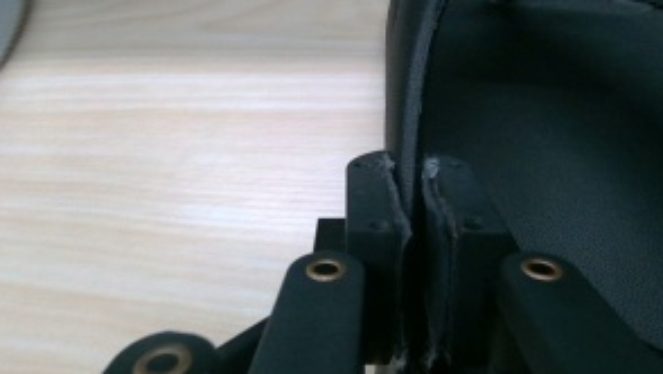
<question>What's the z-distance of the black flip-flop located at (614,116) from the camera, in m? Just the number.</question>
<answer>0.147</answer>
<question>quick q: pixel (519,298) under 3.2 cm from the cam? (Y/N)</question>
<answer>N</answer>
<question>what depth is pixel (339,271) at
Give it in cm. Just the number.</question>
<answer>7.0</answer>
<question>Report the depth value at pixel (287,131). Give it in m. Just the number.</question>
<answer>0.188</answer>
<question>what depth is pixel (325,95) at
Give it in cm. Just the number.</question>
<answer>19.3</answer>
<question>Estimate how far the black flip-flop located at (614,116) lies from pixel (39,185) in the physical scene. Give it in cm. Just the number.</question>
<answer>21.6</answer>
